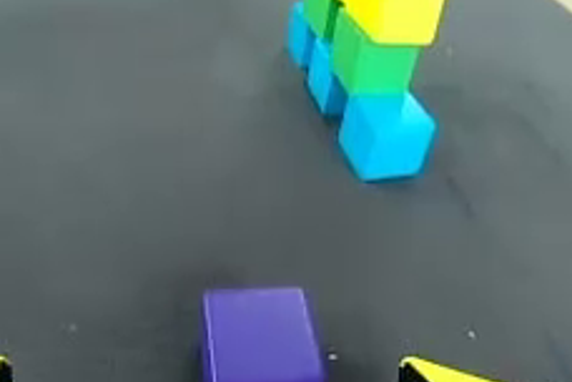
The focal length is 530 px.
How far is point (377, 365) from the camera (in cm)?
16.5
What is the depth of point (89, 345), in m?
0.165
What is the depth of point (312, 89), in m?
0.279
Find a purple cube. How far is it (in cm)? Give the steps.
Pixel: (264, 355)
Endpoints: (201, 360), (322, 355)
Span in the image = sqrt((322 - 201)^2 + (360 - 355)^2) = 121 px
Physical span: about 3.2 cm
Depth = focal length * physical span / span in the image = 530 * 3.2 / 121 = 14.0 cm
